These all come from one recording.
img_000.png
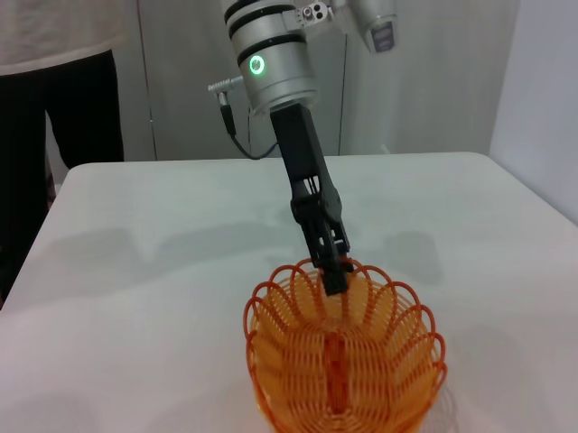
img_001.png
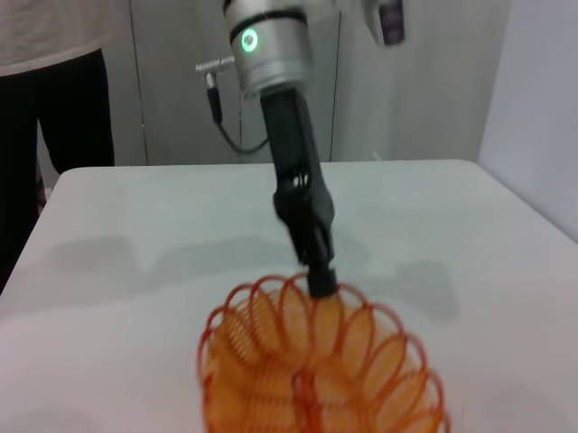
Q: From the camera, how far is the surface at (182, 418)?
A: 38.4 centimetres.
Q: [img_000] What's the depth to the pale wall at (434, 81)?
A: 106.4 centimetres.
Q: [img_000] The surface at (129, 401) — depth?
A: 39.0 centimetres.
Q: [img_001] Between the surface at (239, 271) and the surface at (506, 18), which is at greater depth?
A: The surface at (506, 18).
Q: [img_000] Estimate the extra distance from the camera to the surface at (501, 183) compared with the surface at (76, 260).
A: 22.9 centimetres.
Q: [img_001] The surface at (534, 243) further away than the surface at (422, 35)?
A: No.
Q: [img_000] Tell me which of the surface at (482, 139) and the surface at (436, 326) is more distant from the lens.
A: The surface at (482, 139).
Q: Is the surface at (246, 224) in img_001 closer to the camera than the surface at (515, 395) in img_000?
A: No.
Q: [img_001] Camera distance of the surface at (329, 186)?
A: 75.3 centimetres.
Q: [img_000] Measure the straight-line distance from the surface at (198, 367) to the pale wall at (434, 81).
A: 82.0 centimetres.
